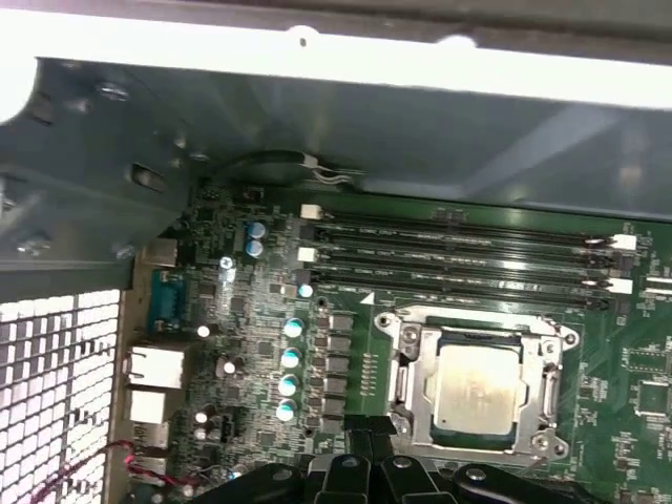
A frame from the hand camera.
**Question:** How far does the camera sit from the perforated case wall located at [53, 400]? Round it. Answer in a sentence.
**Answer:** The camera sees the perforated case wall located at [53, 400] at a depth of 14 centimeters.

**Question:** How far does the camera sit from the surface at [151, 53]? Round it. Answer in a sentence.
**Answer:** The camera sees the surface at [151, 53] at a depth of 6 centimeters.

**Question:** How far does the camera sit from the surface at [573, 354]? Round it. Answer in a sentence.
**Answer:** The camera sees the surface at [573, 354] at a depth of 21 centimeters.

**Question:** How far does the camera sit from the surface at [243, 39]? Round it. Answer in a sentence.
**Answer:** The camera sees the surface at [243, 39] at a depth of 6 centimeters.

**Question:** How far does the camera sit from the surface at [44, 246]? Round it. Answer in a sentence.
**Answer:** The camera sees the surface at [44, 246] at a depth of 11 centimeters.

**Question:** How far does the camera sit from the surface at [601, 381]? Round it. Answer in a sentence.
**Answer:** The camera sees the surface at [601, 381] at a depth of 21 centimeters.

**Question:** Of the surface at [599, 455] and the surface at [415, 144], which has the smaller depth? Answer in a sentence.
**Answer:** For the surface at [599, 455] versus the surface at [415, 144], closer to the camera is the surface at [415, 144].

